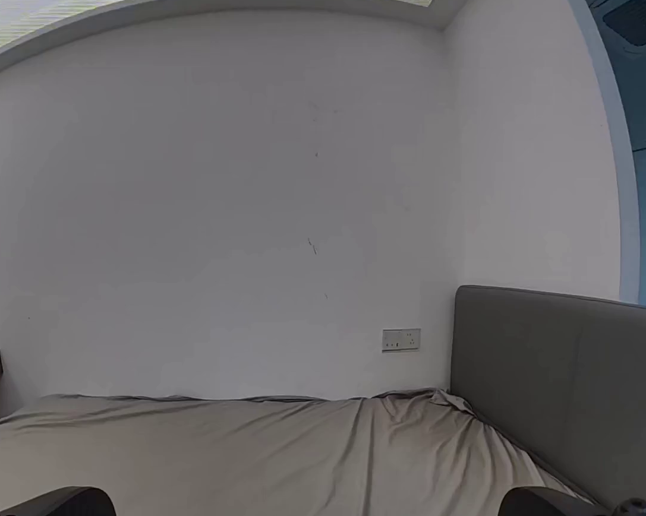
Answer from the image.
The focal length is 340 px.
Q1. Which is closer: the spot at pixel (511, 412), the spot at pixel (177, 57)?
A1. The spot at pixel (511, 412).

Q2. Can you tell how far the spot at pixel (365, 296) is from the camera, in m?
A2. 1.4 m.

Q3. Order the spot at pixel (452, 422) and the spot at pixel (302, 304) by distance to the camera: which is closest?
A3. The spot at pixel (452, 422).

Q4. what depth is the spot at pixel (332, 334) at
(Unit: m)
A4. 1.4 m.

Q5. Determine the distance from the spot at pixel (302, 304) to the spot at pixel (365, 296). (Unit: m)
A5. 0.3 m.

